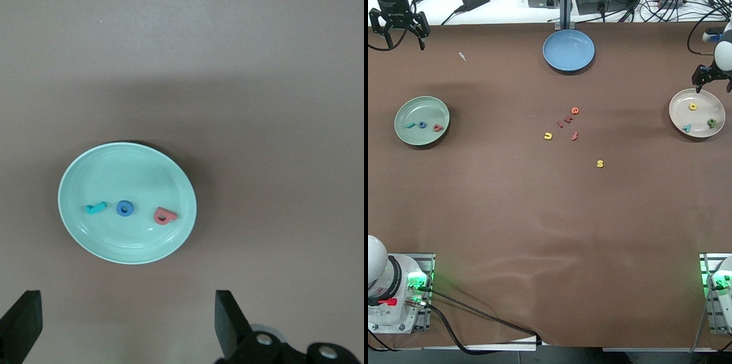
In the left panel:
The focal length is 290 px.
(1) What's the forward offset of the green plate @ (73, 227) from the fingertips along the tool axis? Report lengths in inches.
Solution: roughly 11 inches
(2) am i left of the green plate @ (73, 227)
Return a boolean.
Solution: false
